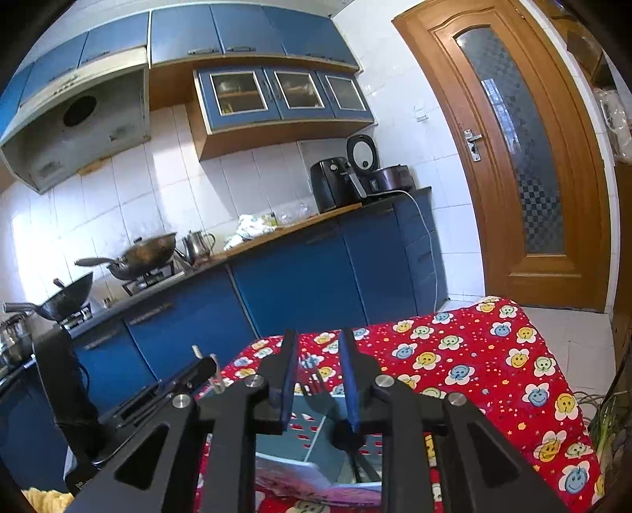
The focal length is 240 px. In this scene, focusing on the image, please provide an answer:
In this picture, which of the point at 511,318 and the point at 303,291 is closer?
the point at 511,318

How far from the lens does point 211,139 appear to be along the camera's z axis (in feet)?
2.890

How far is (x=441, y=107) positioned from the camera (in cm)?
97.5

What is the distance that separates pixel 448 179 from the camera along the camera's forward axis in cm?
118.4

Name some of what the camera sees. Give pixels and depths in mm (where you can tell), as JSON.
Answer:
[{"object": "gas stove", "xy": [145, 272], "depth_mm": 739}, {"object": "metal fork", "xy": [316, 394], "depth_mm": 173}, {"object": "range hood", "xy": [79, 126]}]

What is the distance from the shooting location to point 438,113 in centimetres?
102.4

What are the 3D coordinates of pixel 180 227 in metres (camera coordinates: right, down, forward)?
(-0.675, -0.232, 1.052)

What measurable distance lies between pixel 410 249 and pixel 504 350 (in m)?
1.038

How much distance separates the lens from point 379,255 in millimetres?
1087

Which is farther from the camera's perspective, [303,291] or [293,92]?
[293,92]

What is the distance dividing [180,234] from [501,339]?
1258 mm

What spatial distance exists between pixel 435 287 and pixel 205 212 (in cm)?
139.8

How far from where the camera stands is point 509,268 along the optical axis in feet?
3.433

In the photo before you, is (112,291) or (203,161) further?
(203,161)

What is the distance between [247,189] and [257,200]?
85mm

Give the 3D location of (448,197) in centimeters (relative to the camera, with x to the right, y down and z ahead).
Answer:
(77.8, -45.8, 123.5)

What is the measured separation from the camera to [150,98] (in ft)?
2.488

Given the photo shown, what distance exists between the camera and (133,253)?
2.135 feet
